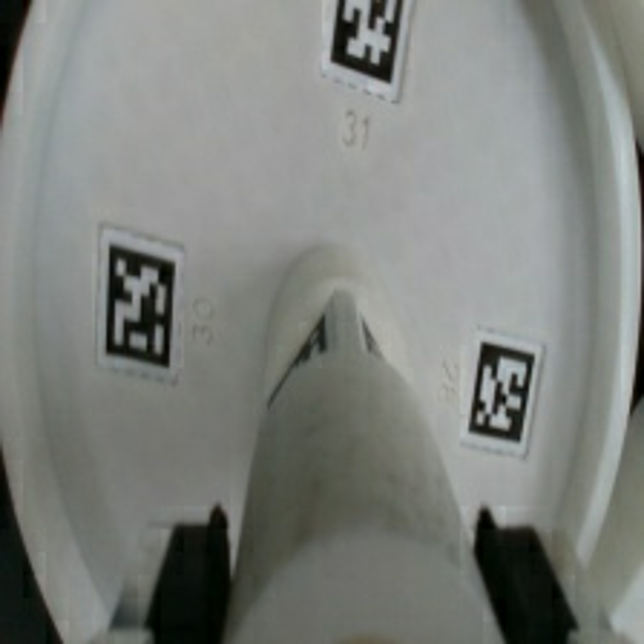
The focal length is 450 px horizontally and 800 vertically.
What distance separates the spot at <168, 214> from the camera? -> 5.7 in
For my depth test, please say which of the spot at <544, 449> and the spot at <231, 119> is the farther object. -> the spot at <544, 449>
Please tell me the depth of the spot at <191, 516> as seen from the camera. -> 6.4 in
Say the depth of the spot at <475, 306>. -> 6.2 in
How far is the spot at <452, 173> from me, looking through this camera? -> 5.9 in
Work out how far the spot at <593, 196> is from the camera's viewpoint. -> 6.0 in
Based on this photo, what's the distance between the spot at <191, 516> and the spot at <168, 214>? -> 2.4 in
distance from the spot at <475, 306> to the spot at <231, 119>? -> 3.5 in
